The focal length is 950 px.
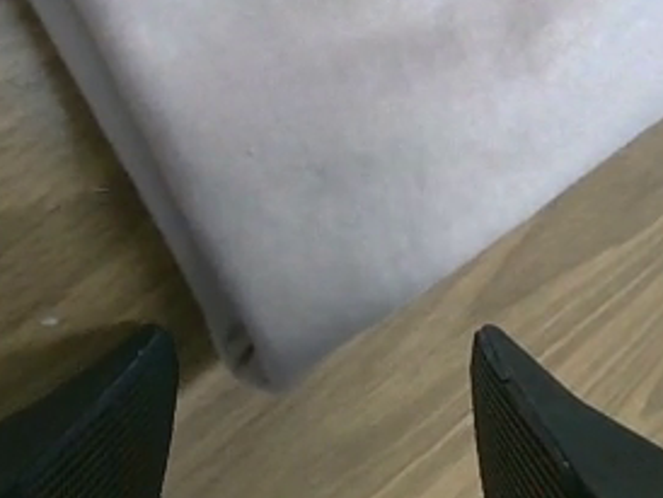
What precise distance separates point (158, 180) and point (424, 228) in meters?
0.041

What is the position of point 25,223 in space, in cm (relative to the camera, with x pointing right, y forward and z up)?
(-4.3, 13.4, 0.4)

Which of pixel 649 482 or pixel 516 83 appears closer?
pixel 649 482

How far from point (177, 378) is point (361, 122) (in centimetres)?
5.0

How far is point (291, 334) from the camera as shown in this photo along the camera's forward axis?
0.144 meters

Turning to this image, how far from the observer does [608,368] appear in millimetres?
227

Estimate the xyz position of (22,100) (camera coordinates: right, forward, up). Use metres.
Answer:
(-0.042, 0.129, 0.020)

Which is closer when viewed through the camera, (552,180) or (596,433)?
(596,433)

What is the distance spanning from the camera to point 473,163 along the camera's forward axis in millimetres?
147

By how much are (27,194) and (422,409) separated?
0.095 m

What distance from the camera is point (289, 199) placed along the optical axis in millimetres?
136

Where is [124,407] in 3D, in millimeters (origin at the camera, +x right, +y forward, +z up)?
(-25, 116, -19)

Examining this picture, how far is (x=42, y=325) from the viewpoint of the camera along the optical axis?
0.463ft

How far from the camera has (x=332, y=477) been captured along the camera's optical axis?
0.185 meters

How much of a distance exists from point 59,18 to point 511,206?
0.247 ft

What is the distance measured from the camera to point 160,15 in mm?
119

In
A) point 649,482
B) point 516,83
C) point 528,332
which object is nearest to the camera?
point 649,482

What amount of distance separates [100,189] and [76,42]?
0.92 inches

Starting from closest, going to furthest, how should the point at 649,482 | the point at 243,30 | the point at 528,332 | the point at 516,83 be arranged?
the point at 649,482 < the point at 243,30 < the point at 516,83 < the point at 528,332

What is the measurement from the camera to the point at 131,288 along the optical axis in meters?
0.148

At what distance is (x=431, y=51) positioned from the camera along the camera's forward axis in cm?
13.8

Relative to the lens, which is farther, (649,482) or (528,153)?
(528,153)

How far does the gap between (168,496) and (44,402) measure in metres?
0.059
